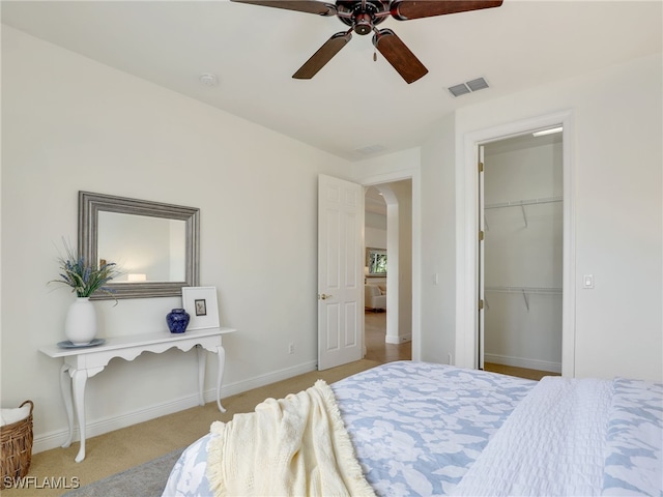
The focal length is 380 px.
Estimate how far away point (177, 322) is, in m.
2.992
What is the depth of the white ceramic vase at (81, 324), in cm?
247.9
